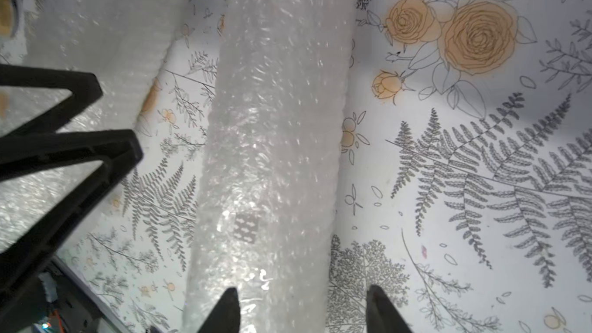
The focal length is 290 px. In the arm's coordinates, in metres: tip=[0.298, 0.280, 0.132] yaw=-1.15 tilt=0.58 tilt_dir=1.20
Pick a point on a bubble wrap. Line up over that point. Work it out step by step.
Bubble wrap: at (250, 205)
Going straight down, the gripper lands at: (373, 203)
Offset right in the image: about -0.044 m
Offset up in the image: about 0.015 m
Image right, in the arm's axes = (cos(yaw), sin(yaw)) = (cos(-1.15), sin(-1.15)) = (0.408, -0.913)
Image up, in the arm's axes = (-sin(yaw), cos(yaw)) = (0.913, 0.408)
Move = offset right * image right + offset up * image up = -0.044 * (0.408, -0.913) + 0.015 * (0.913, 0.408) = (-0.004, 0.046) m
Target = tip + move = (0.298, 0.280) + (-0.004, 0.046) = (0.294, 0.326) m
Length of the move = sqrt((-0.004)^2 + 0.046^2) = 0.046 m
Lined up before the move (within 0.02 m)? 0.046 >= 0.02, so no
